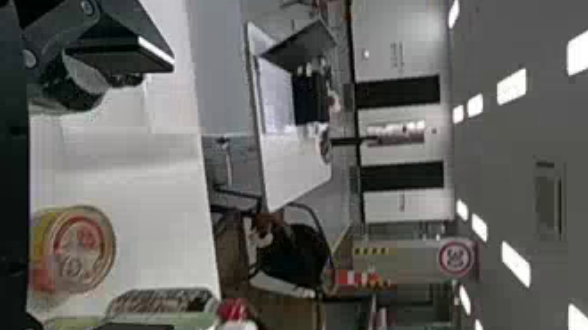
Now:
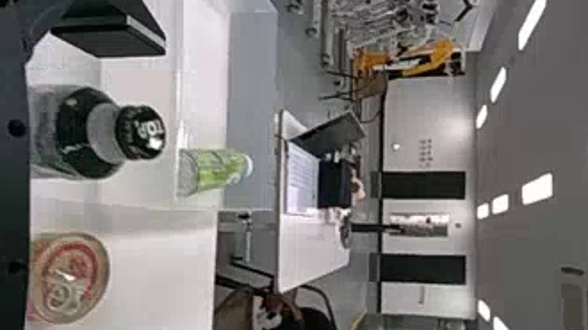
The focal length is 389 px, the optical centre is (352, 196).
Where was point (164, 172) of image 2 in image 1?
[144, 100]
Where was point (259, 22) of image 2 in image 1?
out of view
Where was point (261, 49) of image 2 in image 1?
out of view
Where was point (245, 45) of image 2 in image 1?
out of view
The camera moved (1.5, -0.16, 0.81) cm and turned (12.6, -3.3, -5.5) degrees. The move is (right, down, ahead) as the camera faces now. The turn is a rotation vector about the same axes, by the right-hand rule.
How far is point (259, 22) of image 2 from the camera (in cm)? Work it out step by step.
Match in image 1: out of view, so can't triangulate
Depth ≈ 64.4 cm
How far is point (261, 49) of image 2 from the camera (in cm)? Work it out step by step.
Match in image 1: out of view, so can't triangulate
Depth ≈ 64.4 cm
